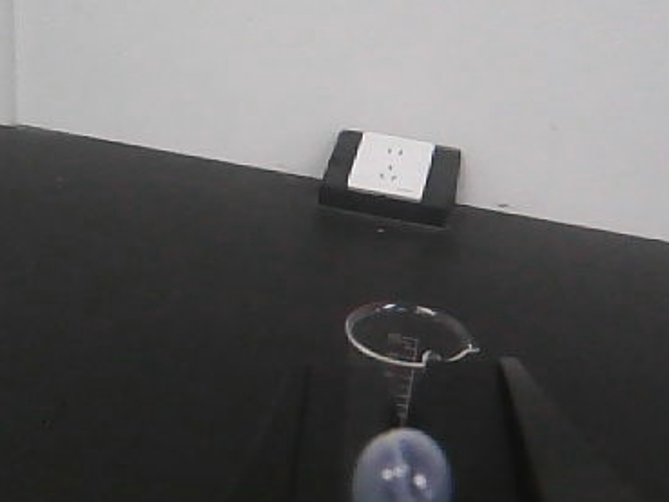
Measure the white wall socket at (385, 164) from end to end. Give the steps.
Actual size ≈ 8.3 cm
Edges: (356, 159), (429, 173)
Size in pixels = √((429 - 356)² + (173 - 159)²) = 74 px
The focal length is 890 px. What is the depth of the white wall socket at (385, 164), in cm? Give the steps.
Depth = focal length × actual size / size in pixels = 890 × 8.3 / 74 = 99.8 cm
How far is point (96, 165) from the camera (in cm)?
100.9
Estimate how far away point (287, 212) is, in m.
0.95
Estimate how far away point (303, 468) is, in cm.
9.6
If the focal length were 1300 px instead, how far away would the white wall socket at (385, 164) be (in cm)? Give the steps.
Depth = focal length × actual size / size in pixels = 1300 × 8.3 / 74 = 145.8 cm
